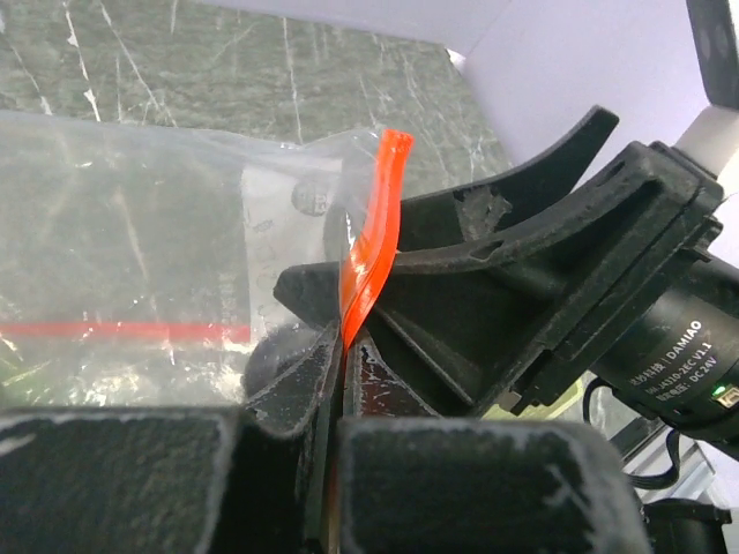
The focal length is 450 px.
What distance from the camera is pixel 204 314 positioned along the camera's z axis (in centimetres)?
34.0

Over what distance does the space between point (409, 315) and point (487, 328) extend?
0.082 feet

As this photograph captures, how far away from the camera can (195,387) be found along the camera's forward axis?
1.036 ft

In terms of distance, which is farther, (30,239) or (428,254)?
(30,239)

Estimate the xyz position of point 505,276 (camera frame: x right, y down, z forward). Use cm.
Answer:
(3.8, -0.1, 12.5)

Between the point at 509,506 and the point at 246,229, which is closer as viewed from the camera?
the point at 509,506

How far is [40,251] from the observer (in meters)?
0.35

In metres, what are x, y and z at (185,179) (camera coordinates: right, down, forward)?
(-0.160, -0.088, 0.392)

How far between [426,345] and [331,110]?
1.728 feet

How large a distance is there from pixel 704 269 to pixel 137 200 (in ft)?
1.29

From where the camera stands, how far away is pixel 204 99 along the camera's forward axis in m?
0.51

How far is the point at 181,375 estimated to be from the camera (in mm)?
319

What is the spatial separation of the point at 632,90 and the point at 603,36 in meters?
0.10

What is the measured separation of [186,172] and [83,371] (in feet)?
0.60

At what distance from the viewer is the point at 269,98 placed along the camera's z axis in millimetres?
558

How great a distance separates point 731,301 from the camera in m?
0.14

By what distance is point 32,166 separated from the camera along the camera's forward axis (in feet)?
1.26

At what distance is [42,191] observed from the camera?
0.38 meters

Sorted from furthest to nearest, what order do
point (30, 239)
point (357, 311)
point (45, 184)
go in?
point (45, 184) → point (30, 239) → point (357, 311)

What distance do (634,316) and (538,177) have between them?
0.09m

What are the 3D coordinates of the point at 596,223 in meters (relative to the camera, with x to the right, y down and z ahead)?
(0.056, -0.014, 0.111)

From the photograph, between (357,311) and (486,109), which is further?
(486,109)

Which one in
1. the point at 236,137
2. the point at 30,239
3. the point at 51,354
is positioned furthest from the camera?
the point at 236,137
